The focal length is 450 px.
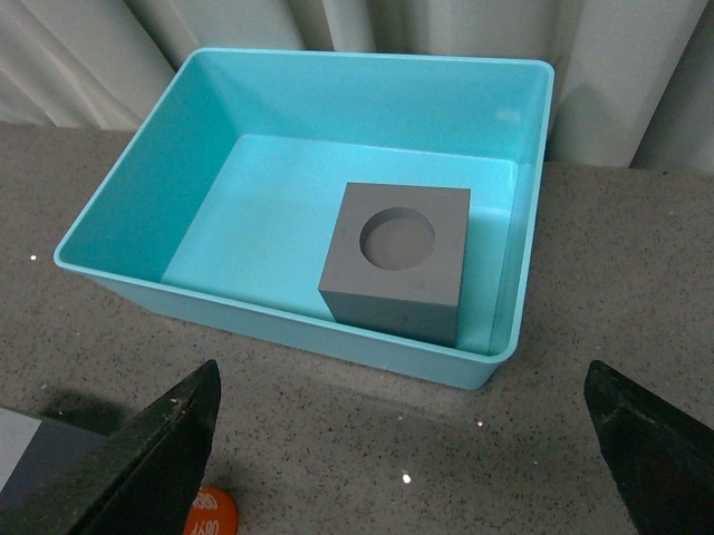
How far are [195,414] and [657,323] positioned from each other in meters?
0.344

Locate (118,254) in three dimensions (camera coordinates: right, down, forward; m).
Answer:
(-0.197, -0.015, 0.364)

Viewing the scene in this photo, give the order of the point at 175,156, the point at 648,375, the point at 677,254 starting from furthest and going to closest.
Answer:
the point at 175,156
the point at 677,254
the point at 648,375

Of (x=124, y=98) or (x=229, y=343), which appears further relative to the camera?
(x=124, y=98)

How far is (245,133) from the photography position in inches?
19.20

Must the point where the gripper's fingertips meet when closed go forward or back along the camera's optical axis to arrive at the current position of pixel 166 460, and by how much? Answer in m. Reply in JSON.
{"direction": "back", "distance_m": 0.025}

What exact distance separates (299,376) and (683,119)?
382 millimetres

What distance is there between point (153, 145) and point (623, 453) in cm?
40.2

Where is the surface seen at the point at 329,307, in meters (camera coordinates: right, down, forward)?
(-0.020, 0.024, 0.310)

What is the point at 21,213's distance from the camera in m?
0.498

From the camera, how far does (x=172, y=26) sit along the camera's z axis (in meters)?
0.410

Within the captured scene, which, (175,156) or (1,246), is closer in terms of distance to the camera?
(175,156)

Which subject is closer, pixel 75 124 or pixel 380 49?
pixel 380 49

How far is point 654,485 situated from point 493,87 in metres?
0.337

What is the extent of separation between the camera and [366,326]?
327 millimetres

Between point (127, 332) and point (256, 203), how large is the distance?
6.59 inches

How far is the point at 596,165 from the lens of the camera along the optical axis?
0.399 meters

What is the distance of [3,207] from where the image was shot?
1.666 feet

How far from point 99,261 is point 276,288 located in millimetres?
140

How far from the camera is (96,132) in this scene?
547 mm

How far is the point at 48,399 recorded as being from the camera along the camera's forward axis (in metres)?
0.378

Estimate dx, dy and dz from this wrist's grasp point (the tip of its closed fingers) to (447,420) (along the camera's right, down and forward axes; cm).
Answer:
(5.6, 8.2, 21.3)

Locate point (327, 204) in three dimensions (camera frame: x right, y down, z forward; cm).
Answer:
(-2.9, -6.5, 42.3)

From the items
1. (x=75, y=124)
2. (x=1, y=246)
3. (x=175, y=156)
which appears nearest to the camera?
(x=175, y=156)

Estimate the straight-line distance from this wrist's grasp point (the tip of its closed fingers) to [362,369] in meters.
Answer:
0.247

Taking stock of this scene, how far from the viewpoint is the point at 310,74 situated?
39.5 cm

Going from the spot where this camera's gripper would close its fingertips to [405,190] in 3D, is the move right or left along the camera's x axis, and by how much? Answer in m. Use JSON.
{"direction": "right", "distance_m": 0.026}
